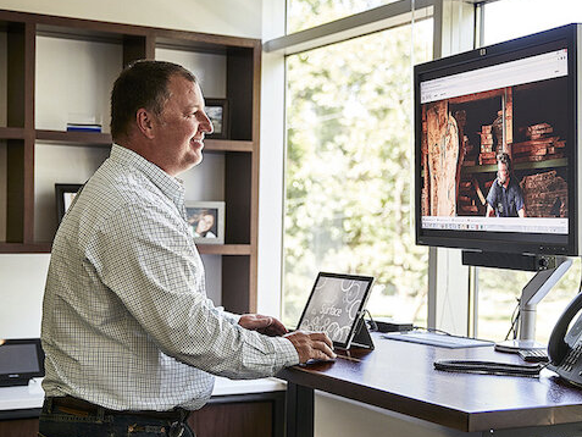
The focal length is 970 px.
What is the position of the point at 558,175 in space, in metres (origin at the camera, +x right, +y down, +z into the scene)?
(0.61, -0.10, 2.19)

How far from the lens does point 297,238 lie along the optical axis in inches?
166

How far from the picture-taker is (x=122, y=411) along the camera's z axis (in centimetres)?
215

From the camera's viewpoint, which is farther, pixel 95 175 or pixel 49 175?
pixel 49 175

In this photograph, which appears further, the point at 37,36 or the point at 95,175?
the point at 37,36

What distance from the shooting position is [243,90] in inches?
163

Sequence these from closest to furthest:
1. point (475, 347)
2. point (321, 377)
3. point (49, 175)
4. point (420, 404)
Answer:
point (420, 404), point (321, 377), point (475, 347), point (49, 175)

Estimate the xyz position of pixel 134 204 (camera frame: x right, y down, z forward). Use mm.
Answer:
(-335, -30, 2116)

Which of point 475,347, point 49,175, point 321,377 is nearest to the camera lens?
point 321,377

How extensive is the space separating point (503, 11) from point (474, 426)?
1855 mm

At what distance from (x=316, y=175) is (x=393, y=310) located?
790 millimetres

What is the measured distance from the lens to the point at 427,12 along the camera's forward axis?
336 centimetres

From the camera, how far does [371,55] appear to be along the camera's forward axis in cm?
374

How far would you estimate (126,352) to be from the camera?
214 cm

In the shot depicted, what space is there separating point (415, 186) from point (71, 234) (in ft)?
3.48

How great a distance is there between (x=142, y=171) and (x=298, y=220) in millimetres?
1999

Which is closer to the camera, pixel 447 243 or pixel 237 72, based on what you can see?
pixel 447 243

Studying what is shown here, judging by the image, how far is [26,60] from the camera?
3.65 metres

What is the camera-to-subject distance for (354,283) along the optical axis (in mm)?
2454

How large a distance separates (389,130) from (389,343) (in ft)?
4.03

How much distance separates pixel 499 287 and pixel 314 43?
4.76 ft

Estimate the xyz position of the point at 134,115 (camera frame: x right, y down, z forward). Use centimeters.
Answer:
(-36, -24, 229)

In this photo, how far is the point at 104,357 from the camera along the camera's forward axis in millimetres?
2130
